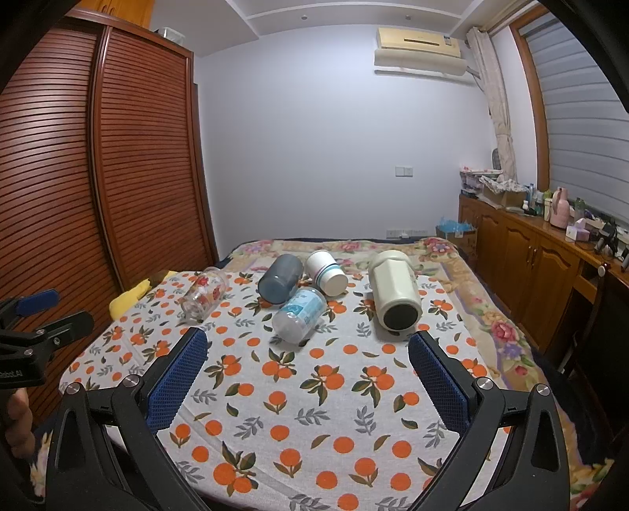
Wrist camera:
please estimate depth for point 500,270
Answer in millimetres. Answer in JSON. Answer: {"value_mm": 1350}
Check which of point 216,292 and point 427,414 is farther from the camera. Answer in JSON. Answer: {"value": "point 216,292"}
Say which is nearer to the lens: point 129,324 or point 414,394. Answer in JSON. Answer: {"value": "point 414,394"}
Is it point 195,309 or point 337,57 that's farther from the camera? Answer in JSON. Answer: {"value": "point 337,57"}
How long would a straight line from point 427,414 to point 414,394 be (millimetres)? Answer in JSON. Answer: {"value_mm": 35}
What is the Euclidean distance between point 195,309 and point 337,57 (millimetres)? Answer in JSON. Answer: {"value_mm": 2415}
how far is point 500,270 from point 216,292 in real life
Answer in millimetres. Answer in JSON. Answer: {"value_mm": 1817}
